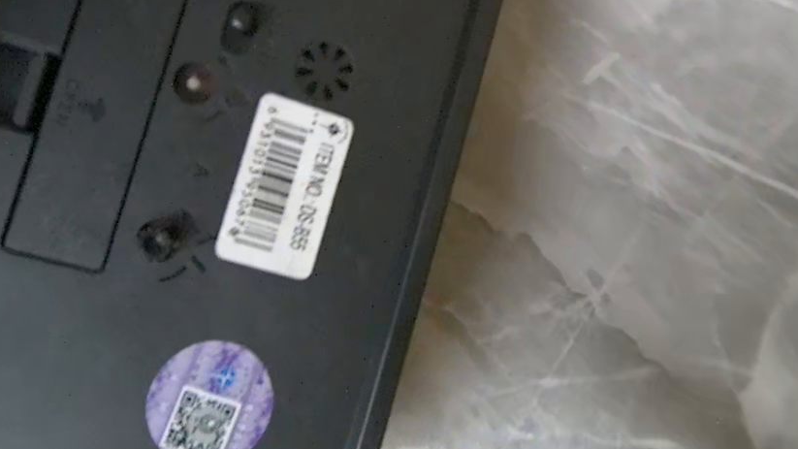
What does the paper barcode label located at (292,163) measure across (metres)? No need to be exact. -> About 0.02m.
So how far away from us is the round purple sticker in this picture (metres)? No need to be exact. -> About 0.13m.
